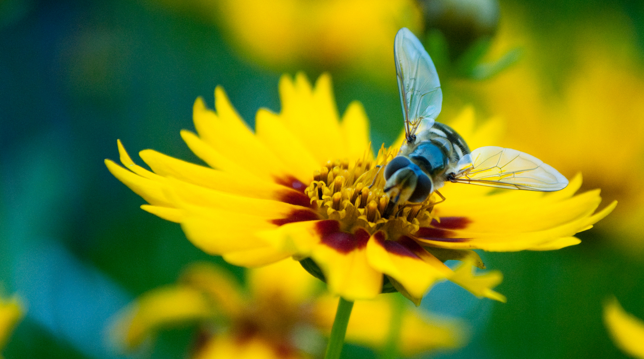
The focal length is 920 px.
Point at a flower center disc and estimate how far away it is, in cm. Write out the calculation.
Pixel: (364, 197)
Edges: (314, 179), (429, 220)
Span in the image = √((429 − 314)² + (220 − 179)²) = 122 px
Real span ≈ 1.2 cm
Depth = focal length × real span ÷ span in the image = 920 × 1.2 ÷ 122 = 9.0 cm
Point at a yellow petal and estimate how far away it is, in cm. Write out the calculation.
Pixel: (517, 239)
Edges: (419, 239), (613, 208)
Span in the image = √((613 − 419)² + (239 − 208)²) = 196 px
Real span ≈ 1.7 cm
Depth = focal length × real span ÷ span in the image = 920 × 1.7 ÷ 196 = 8.0 cm
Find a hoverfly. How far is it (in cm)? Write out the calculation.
Pixel: (444, 143)
Edges: (394, 56), (549, 191)
Span in the image = √((549 − 394)² + (191 − 56)²) = 206 px
Real span ≈ 2.0 cm
Depth = focal length × real span ÷ span in the image = 920 × 2.0 ÷ 206 = 8.9 cm
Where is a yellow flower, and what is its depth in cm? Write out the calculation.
Pixel: (341, 198)
Edges: (109, 163), (577, 240)
Span in the image = √((577 − 109)² + (240 − 163)²) = 474 px
Real span ≈ 4.5 cm
Depth = focal length × real span ÷ span in the image = 920 × 4.5 ÷ 474 = 8.7 cm
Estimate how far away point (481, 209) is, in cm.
9.3
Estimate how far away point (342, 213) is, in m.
0.087
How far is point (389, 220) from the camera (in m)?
0.086
